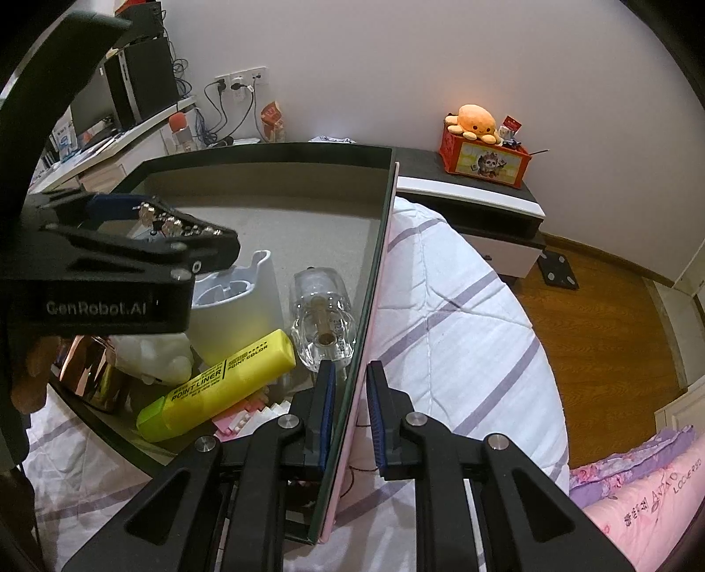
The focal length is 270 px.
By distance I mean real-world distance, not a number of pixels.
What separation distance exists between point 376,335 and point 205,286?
9.8 cm

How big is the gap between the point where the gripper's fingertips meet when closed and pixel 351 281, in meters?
0.069

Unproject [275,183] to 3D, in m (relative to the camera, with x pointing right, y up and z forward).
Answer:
(-0.063, 0.105, 0.219)

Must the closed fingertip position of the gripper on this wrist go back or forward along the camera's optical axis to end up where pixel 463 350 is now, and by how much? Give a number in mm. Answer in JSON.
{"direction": "forward", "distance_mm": 19}

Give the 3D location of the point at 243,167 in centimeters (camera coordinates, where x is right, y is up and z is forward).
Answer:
(-9.5, 12.2, 21.3)

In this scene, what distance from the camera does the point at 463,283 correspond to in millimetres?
176

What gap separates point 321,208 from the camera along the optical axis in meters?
0.221

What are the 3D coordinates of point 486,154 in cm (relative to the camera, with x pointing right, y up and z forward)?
(49.8, 53.0, 77.8)

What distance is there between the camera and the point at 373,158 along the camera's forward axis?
0.191 m

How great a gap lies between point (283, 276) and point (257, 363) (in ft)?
0.279

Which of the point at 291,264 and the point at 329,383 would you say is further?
the point at 291,264

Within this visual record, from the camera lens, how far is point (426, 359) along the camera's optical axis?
0.146m

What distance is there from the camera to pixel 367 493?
106mm

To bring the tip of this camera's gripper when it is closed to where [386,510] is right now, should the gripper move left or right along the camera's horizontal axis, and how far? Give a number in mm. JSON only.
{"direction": "right", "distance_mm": 17}

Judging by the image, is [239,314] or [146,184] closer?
[239,314]

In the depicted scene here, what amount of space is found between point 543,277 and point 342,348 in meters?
1.394

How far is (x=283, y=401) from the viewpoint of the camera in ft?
0.377

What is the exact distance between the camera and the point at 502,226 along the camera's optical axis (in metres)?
0.863

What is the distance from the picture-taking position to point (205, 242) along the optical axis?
11.1 centimetres

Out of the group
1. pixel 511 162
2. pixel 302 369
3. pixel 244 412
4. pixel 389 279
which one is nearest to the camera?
pixel 244 412

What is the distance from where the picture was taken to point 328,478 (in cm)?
6.6

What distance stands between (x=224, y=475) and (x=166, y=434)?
0.070m

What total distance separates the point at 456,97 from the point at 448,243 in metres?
1.029

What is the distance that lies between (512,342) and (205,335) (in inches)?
6.91

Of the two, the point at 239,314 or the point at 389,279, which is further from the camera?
the point at 389,279

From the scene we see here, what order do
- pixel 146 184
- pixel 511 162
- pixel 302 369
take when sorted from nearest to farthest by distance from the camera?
pixel 302 369 → pixel 146 184 → pixel 511 162

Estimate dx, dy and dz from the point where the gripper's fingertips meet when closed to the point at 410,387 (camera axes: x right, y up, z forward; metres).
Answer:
(0.033, -0.009, 0.008)
